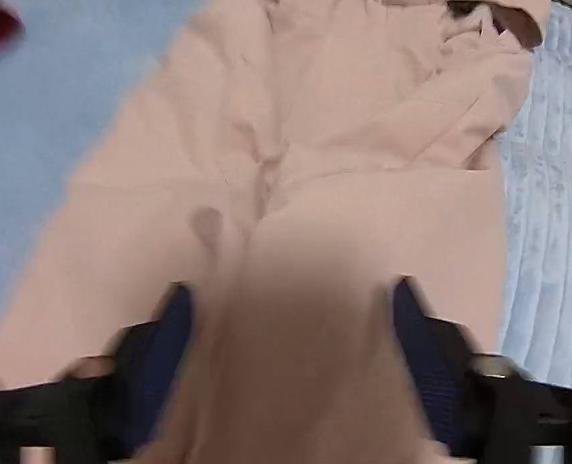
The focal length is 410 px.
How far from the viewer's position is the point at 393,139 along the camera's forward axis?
241 millimetres

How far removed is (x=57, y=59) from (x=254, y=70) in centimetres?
24.5

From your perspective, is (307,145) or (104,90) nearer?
(307,145)

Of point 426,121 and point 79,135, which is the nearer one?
point 426,121

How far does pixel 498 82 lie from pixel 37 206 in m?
0.342

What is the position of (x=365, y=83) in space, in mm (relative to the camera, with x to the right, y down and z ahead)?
(57, -105, 277)

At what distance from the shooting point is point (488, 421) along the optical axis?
0.068 metres

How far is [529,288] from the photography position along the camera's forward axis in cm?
21.1

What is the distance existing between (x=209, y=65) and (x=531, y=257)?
255mm

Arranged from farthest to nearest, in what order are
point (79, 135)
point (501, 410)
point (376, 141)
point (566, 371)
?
point (79, 135), point (376, 141), point (566, 371), point (501, 410)

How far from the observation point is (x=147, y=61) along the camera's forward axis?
1.102 feet

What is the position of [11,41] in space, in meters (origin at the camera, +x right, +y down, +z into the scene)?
(-0.343, -0.222, 0.387)

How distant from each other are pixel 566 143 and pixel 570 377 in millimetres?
185

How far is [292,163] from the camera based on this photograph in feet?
0.776

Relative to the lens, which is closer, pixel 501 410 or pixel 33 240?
pixel 501 410

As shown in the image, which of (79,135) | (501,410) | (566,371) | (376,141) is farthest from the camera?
(79,135)

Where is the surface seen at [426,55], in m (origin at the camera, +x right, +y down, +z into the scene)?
(0.110, -0.135, 0.286)

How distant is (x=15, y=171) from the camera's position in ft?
0.948

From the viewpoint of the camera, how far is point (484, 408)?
0.240 feet

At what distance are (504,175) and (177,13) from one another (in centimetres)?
34.8

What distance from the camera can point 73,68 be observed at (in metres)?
0.352

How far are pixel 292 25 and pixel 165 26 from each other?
14.6 centimetres

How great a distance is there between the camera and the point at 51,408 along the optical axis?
0.226 feet
